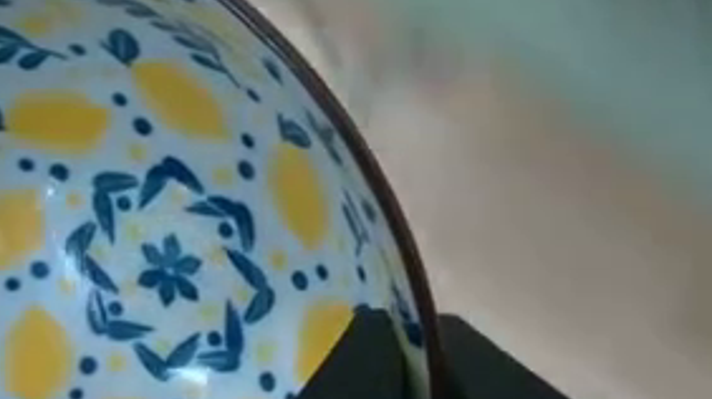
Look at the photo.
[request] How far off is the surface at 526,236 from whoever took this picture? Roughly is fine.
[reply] That's 0.35 m.
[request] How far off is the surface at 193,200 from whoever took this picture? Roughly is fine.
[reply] That's 0.14 m.
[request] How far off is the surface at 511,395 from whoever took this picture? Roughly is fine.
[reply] That's 0.08 m.
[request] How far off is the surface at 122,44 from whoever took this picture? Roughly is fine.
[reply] That's 0.13 m.
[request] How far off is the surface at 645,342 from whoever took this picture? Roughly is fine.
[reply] That's 0.32 m.
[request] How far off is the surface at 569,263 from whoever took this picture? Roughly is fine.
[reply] That's 0.34 m.
